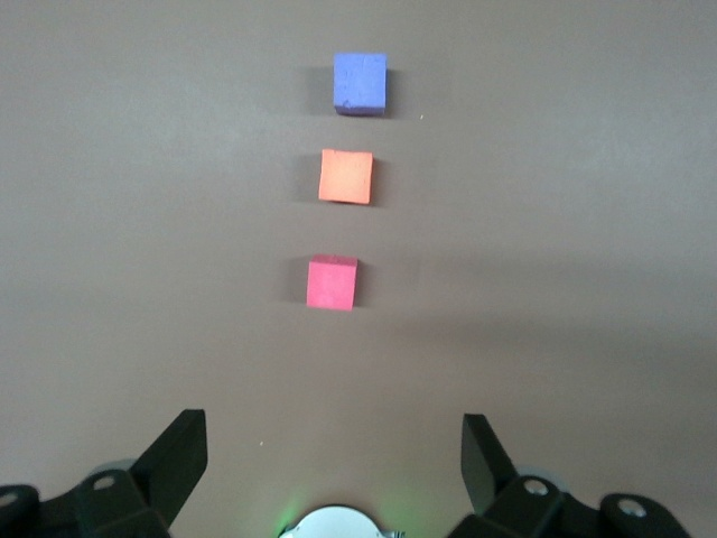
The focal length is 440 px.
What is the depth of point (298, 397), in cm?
65.3
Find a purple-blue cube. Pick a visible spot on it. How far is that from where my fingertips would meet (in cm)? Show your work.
Where the fingertips would meet: at (334, 438), depth: about 16.4 cm
Purple-blue cube: at (360, 73), depth: about 50.5 cm
Ahead = object depth - fingertip depth = 50.5 - 16.4 = 34.1 cm
Right of the fingertips: about 0.8 cm
Down from the fingertips: about -29.6 cm
Distance = sqrt(ahead^2 + right^2 + down^2) = sqrt(34.1^2 + 0.8^2 + (-29.6)^2) = 45.2 cm
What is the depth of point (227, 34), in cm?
55.2
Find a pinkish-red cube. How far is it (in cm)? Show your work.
Pixel: (332, 274)
Opposite edges: (308, 279), (354, 284)
Size in the image = sqrt((354 - 308)^2 + (284 - 279)^2) = 46 px
Real size: about 5.9 cm
Distance = focal length * real size / size in the image = 440 * 5.9 / 46 = 56.4 cm
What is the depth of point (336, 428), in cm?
66.3
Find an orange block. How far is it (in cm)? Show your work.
Pixel: (344, 182)
Opposite edges: (320, 174), (370, 178)
Size in the image = sqrt((370 - 320)^2 + (178 - 174)^2) = 50 px
Real size: about 6.1 cm
Distance = focal length * real size / size in the image = 440 * 6.1 / 50 = 53.7 cm
